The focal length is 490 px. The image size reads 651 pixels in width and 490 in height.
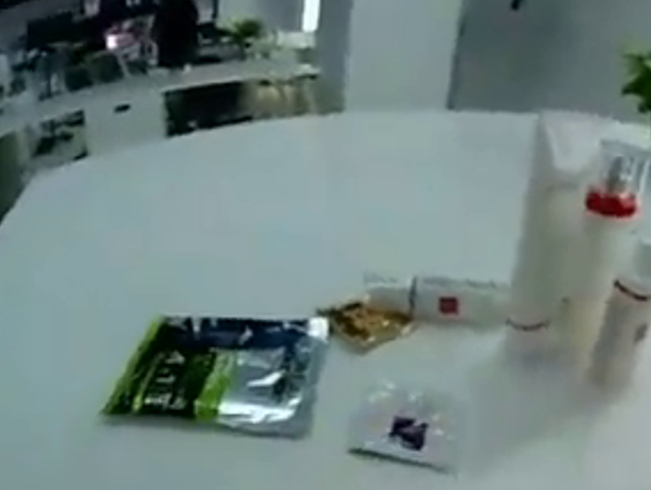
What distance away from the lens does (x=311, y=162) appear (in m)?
0.808

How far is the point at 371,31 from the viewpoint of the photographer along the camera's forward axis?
2.624 m

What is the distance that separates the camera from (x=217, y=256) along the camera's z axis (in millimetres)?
513

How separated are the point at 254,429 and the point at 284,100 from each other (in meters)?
3.100

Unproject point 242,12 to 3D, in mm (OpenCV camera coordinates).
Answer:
(-1074, -2557, 4925)

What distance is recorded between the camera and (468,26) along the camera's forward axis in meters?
3.262

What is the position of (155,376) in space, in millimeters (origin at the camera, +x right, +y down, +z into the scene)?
(-132, 88, 341)

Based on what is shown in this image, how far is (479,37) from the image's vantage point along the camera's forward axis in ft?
10.537

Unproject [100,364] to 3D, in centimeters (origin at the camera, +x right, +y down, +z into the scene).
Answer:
(-19.1, 8.3, 36.3)

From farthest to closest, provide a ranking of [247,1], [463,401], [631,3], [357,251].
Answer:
1. [247,1]
2. [631,3]
3. [357,251]
4. [463,401]

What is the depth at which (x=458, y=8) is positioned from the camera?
2.698 metres

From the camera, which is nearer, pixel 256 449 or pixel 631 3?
pixel 256 449

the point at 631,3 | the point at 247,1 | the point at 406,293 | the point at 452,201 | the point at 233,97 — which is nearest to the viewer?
the point at 406,293

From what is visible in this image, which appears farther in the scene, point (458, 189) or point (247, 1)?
point (247, 1)

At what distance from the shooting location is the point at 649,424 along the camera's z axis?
10.29 inches

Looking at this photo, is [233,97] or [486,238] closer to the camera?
[486,238]

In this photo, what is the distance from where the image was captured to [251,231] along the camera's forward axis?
567 mm

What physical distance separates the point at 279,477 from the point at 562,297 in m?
0.229

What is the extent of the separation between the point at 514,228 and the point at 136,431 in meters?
0.465

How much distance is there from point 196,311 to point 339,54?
258.5 centimetres

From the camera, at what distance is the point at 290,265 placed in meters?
0.483

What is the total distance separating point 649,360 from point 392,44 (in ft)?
8.849
